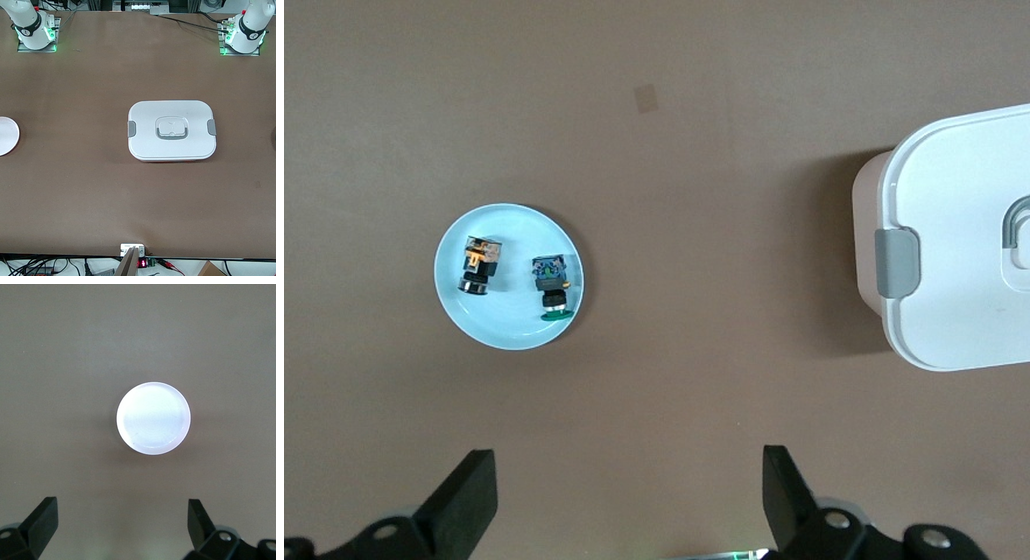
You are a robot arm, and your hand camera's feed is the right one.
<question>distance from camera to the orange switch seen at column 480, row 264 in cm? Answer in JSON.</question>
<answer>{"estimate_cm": 53.4}</answer>
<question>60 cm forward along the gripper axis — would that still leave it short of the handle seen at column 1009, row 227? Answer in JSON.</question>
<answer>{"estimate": false}</answer>
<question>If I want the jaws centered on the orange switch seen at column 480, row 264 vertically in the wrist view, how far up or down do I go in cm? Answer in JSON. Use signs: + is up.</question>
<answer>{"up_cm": 5.4}</answer>
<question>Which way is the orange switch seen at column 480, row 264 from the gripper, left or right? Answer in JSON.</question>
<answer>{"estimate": "left"}</answer>
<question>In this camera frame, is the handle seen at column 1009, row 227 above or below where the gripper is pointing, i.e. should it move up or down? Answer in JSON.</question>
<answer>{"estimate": "up"}</answer>
